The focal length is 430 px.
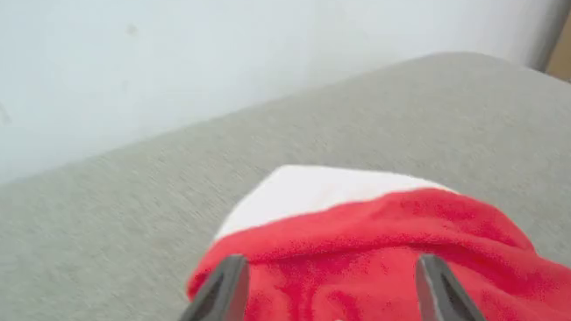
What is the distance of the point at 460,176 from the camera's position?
0.295 meters

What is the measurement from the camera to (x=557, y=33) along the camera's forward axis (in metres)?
1.006

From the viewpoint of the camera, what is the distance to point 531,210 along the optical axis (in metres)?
0.264

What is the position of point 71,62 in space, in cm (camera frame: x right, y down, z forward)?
(-19.0, -8.6, 42.8)

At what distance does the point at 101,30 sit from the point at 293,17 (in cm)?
21.5

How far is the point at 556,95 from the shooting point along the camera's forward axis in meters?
0.442

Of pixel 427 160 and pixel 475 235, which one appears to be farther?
pixel 427 160

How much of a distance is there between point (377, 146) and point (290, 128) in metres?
0.074

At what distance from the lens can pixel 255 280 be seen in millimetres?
167

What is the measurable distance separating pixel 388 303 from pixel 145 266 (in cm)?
13.2

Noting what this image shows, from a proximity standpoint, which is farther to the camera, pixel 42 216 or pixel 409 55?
pixel 409 55

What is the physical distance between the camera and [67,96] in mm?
440

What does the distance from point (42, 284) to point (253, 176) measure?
0.433ft

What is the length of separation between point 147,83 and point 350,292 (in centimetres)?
38.5

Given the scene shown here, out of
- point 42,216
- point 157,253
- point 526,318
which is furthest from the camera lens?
point 42,216

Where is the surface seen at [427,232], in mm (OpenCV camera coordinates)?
(55, 28, 163)

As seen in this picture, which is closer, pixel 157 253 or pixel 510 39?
pixel 157 253

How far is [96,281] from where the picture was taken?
0.219 metres

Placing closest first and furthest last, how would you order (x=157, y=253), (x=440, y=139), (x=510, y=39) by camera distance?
(x=157, y=253)
(x=440, y=139)
(x=510, y=39)

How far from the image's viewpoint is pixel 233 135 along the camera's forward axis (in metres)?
0.354

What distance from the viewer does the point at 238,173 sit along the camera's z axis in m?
0.302

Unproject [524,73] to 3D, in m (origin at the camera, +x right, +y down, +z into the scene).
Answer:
(0.282, -0.105, 0.495)

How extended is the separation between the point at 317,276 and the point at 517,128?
0.937 feet
